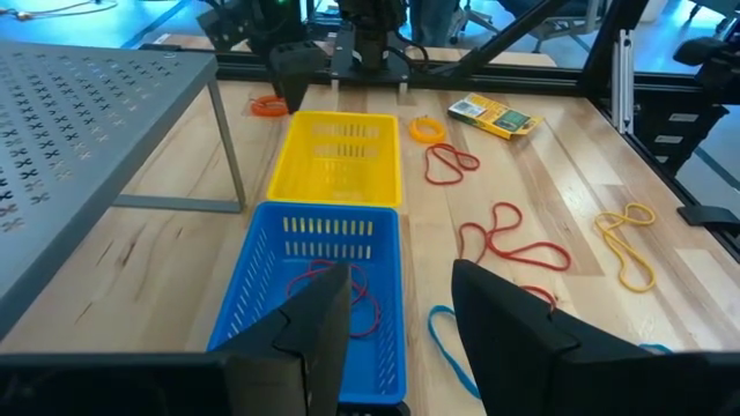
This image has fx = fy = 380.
[request] Should you shift left or right to be lined up with the blue basket seen at column 298, row 232?
[reply] My answer: left.
[request] Should you shift left or right to be lined up with the yellow basket seen at column 338, row 168?
[reply] My answer: left.
[request] How far does the hand have to reach forward to get level with the blue basket seen at column 298, row 232? No need to be exact.
[reply] Something like 20 cm.
